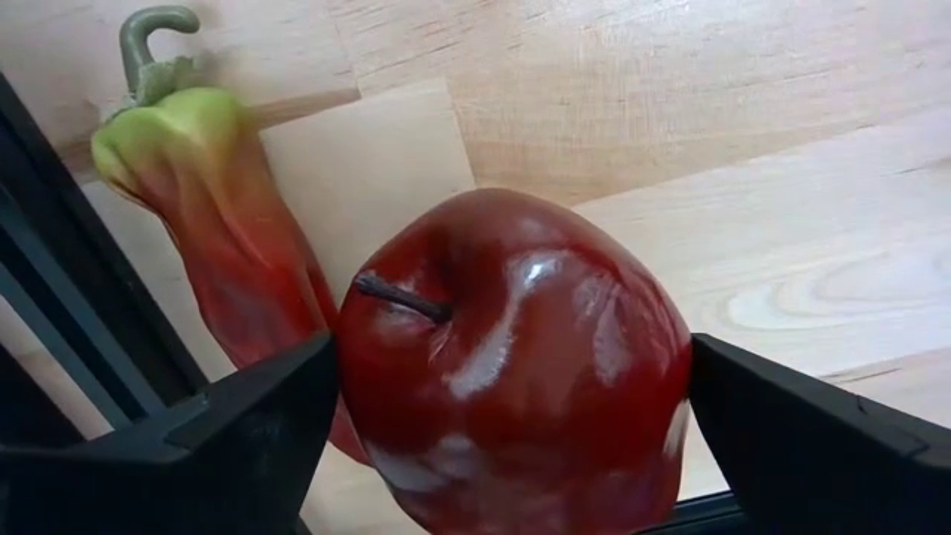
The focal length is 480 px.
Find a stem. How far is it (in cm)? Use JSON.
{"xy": [372, 284], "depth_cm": 9.7}
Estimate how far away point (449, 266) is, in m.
0.094
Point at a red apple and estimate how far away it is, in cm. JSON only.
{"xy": [513, 336], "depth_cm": 8.5}
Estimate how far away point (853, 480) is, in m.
0.064
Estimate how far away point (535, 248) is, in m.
0.087
